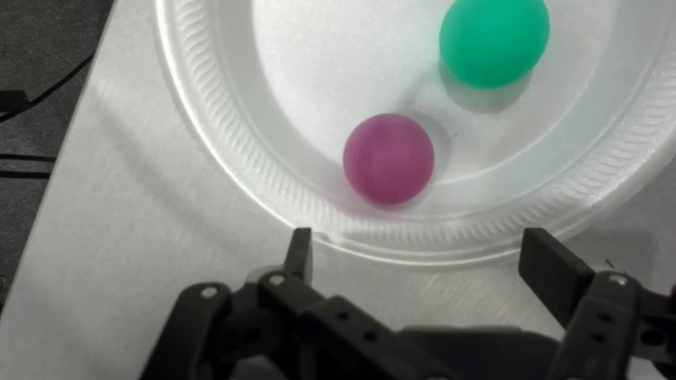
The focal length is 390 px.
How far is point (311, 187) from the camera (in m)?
0.191
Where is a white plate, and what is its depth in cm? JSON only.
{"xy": [247, 131], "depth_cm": 18.2}
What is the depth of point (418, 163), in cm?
16.4
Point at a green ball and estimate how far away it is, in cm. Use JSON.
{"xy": [494, 40], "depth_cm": 14.3}
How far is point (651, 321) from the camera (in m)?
0.111
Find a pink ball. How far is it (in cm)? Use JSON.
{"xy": [389, 160], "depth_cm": 16.2}
